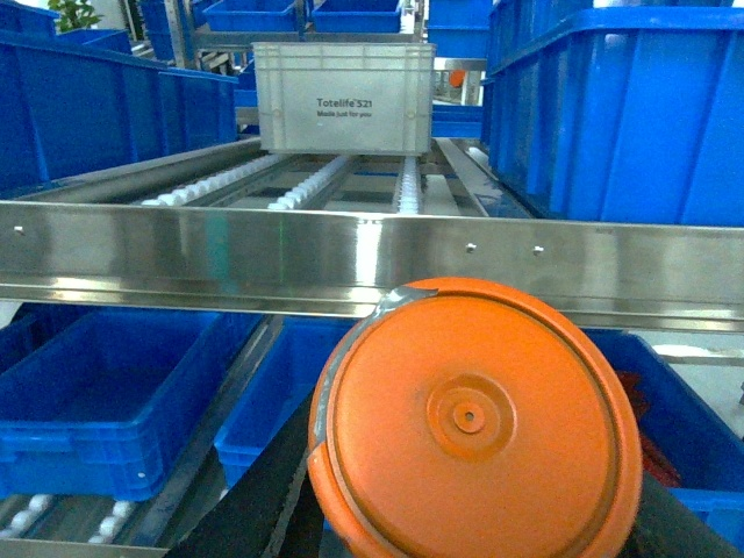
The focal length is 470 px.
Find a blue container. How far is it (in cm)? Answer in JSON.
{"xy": [285, 378], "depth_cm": 101.1}
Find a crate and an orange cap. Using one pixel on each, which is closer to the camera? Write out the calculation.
Crate: at (619, 119), depth ≈ 36.1 cm
Orange cap: at (473, 430), depth ≈ 6.4 cm
Depths: 6.4 < 36.1
Closer to the camera: orange cap
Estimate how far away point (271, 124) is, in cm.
101.1
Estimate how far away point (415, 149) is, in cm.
101.4
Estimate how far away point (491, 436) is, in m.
0.064
